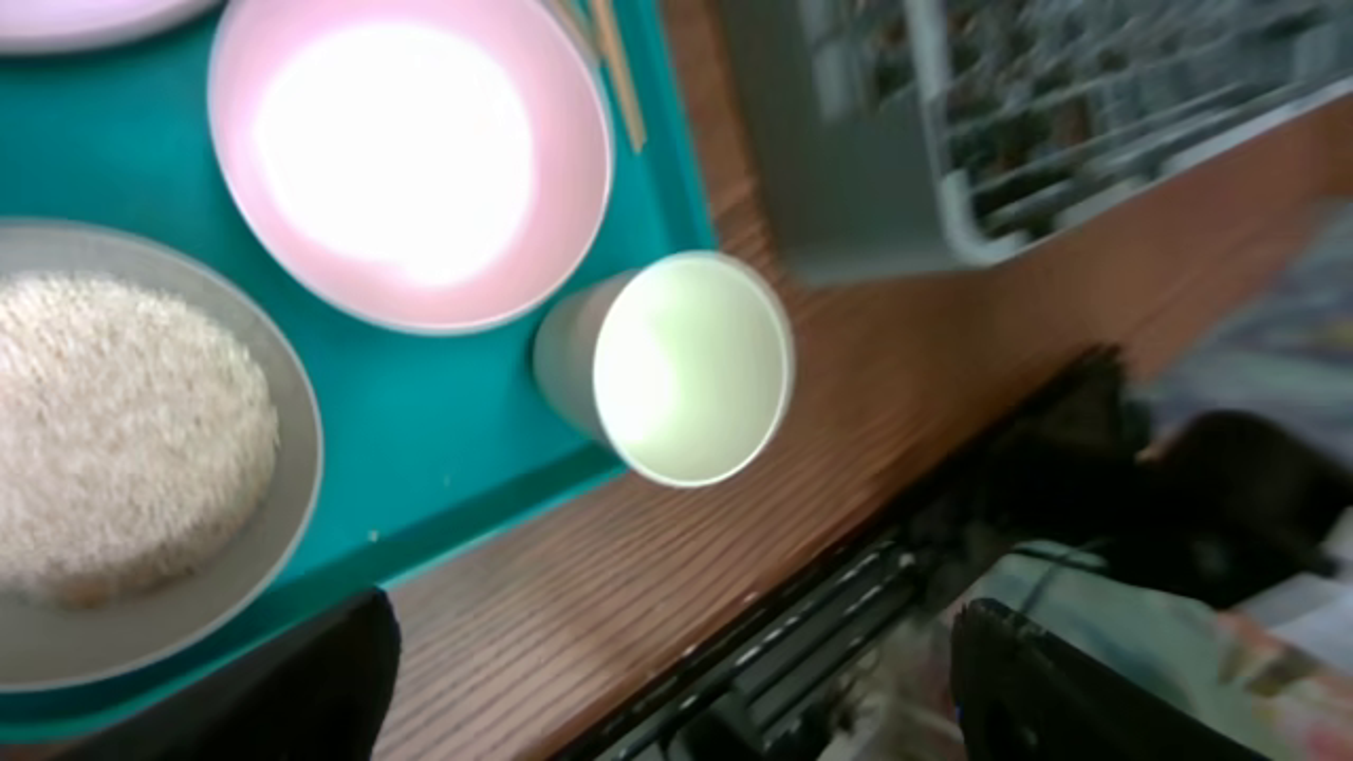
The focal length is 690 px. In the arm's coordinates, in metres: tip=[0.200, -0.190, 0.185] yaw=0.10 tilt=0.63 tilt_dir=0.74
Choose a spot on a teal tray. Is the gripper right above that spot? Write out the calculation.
Teal tray: pixel (453, 455)
Spot straight below the gripper: (415, 424)
Error right in the picture ≈ 0.014 m
Error up in the picture ≈ -0.013 m
Picture right, in the arm's axes = (cos(yaw), sin(yaw)) = (cos(0.10), sin(0.10)) = (0.995, 0.100)
Picture up, in the arm's axes = (-sin(yaw), cos(yaw)) = (-0.100, 0.995)
Move = error right × picture right + error up × picture up = 0.014 × (0.995, 0.100) + (-0.013) × (-0.100, 0.995) = (0.015, -0.012) m
Goal = tip + move = (0.200, -0.190) + (0.015, -0.012) = (0.215, -0.202) m
Distance to move = √(0.015² + (-0.012)²) = 0.019 m
Lined up (within 0.02 m)? 0.019 < 0.02, so yes
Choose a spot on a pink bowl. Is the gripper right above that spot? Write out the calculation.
Pink bowl: pixel (411, 125)
Spot straight below the gripper: (415, 424)
Error right in the picture ≈ -0.002 m
Error up in the picture ≈ 0.110 m
Picture right, in the arm's axes = (cos(yaw), sin(yaw)) = (cos(0.10), sin(0.10)) = (0.995, 0.100)
Picture up, in the arm's axes = (-sin(yaw), cos(yaw)) = (-0.100, 0.995)
Move = error right × picture right + error up × picture up = -0.002 × (0.995, 0.100) + 0.110 × (-0.100, 0.995) = (-0.013, 0.109) m
Goal = tip + move = (0.200, -0.190) + (-0.013, 0.109) = (0.187, -0.081) m
Distance to move = √((-0.013)² + 0.109²) = 0.110 m
Lined up (within 0.02 m)? 0.110 ≥ 0.02, so no
